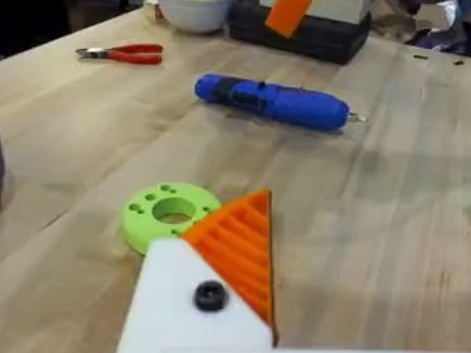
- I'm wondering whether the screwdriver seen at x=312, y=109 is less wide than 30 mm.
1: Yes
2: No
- 2: No
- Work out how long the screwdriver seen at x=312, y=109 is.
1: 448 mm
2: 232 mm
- 2: 232 mm
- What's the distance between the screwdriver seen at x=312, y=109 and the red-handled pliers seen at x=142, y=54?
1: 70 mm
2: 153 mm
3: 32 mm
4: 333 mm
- 4: 333 mm
